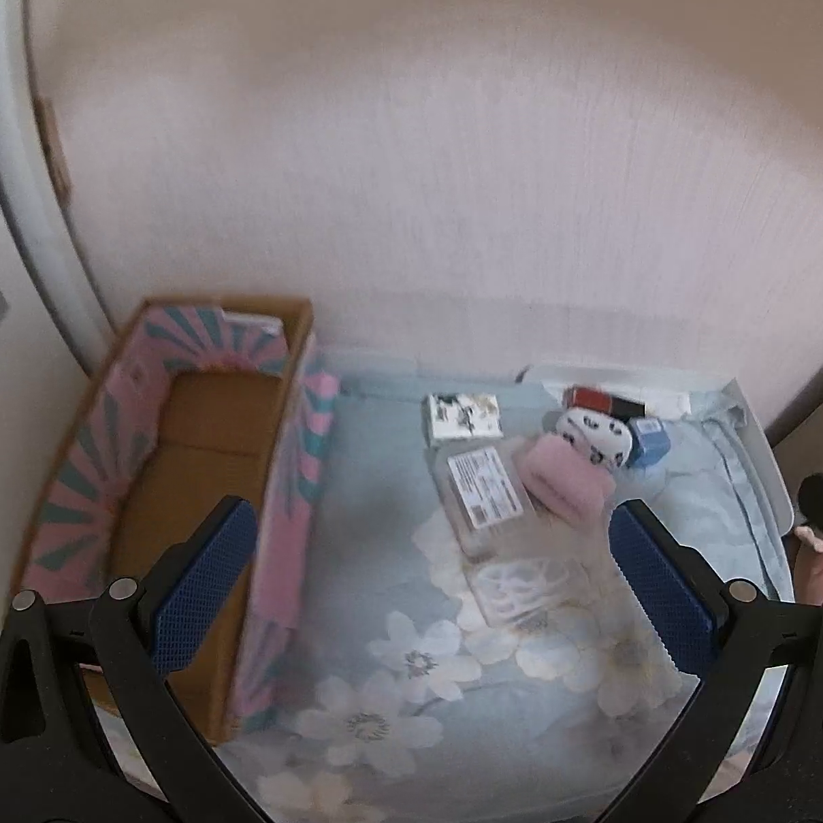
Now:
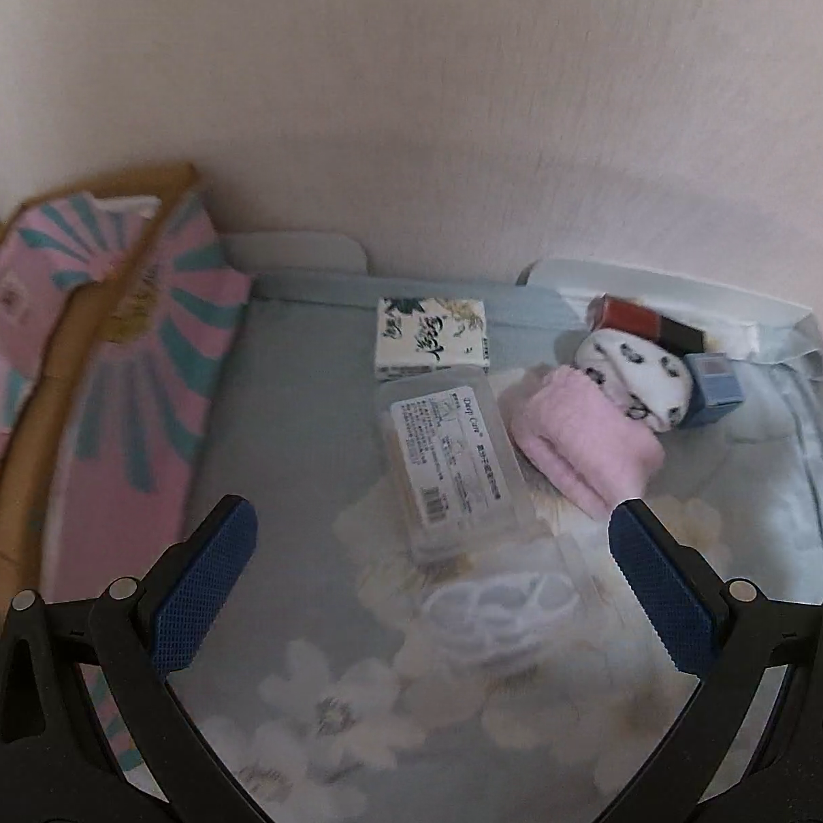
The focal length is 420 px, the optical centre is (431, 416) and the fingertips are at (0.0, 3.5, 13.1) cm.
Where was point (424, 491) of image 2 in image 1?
[473, 507]
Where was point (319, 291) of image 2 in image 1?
[386, 389]
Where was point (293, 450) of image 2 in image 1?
[383, 492]
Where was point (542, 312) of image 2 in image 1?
[533, 400]
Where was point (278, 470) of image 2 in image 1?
[373, 504]
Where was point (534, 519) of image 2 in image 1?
[537, 525]
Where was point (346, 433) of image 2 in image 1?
[417, 480]
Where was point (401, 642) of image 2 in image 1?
[460, 607]
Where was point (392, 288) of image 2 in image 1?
[436, 387]
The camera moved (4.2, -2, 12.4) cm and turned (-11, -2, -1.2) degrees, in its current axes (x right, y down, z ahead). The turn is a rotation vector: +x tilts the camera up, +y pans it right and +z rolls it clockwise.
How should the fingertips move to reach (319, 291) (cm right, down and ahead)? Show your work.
Same point in image 1: (386, 389)
Lens distortion: small
With the camera's turn undone = (386, 389) rotated by (11, 2, 1.2) degrees = (401, 305)
Shift in x = 401 - 319 = 82 px
Pixels from centre = 401 - 431 = -30 px
Depth = (focal length * move right - pixels from centre * move ahead) / shift = (420 * 4.2 - (-30) * 12.4) / 82 = (1764 - (-372)) / 82 = 2136 / 82 = 26.0 cm
Right of the camera: about -7.4 cm
Down from the camera: about -8.2 cm
Offset = (right, down, depth) - fingertips = (-7.4, -8.2, 26.0) - (0.0, 3.5, 13.1) = (-7.4, -11.7, 12.9) cm
Would closing now pinch that exact spot? no
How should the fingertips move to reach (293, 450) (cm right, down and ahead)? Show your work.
Same point in image 1: (383, 492)
Lens distortion: small
With the camera's turn undone = (383, 492) rotated by (11, 2, 1.2) degrees = (398, 410)
Shift in x = 398 - 293 = 105 px
Pixels from centre = 398 - 431 = -33 px
Depth = (focal length * move right - pixels from centre * move ahead) / shift = (420 * 4.2 - (-33) * 12.4) / 105 = (1764 - (-409.2)) / 105 = 2173.2 / 105 = 20.7 cm
Right of the camera: about -7.1 cm
Down from the camera: about 1.8 cm
Offset = (right, down, depth) - fingertips = (-7.1, 1.8, 20.7) - (0.0, 3.5, 13.1) = (-7.1, -1.7, 7.6) cm
Would closing now pinch that exact spot? no
